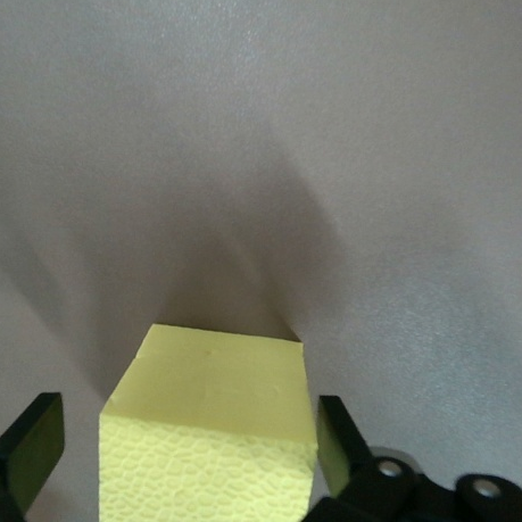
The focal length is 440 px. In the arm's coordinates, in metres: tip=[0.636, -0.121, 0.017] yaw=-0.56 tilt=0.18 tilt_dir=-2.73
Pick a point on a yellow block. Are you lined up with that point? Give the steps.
Yellow block: pixel (210, 430)
Spot straight below the gripper: (189, 420)
Offset right in the picture ≈ 0.013 m
Offset up in the picture ≈ 0.025 m, after correcting for the viewing angle (in raw pixels, the point is below the landing spot)
Picture right, in the arm's axes = (cos(yaw), sin(yaw)) = (cos(-0.56), sin(-0.56)) = (0.847, -0.531)
Picture up, in the arm's axes = (-sin(yaw), cos(yaw)) = (0.531, 0.847)
Move = offset right * picture right + offset up * picture up = 0.013 * (0.847, -0.531) + 0.025 * (0.531, 0.847) = (0.024, 0.014) m
New position = tip + move = (0.636, -0.121) + (0.024, 0.014) = (0.660, -0.107) m
Distance to move = sqrt(0.024^2 + 0.014^2) = 0.028 m
Lined up (within 0.02 m)? 0.028 >= 0.02, so no
